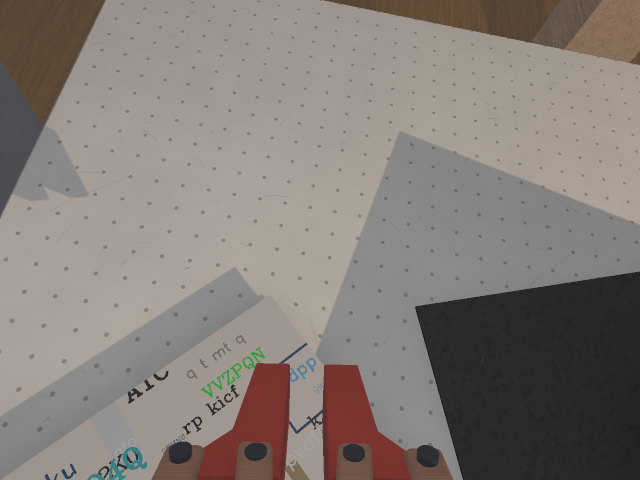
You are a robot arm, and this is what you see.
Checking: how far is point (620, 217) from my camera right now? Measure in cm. Around 26.8 centimetres
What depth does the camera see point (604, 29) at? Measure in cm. Around 105.6 centimetres
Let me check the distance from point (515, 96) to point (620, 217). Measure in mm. Around 100 millimetres
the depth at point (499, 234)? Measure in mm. Around 251 millimetres
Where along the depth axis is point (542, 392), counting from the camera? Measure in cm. Around 21.5 centimetres
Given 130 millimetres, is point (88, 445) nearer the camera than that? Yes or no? No
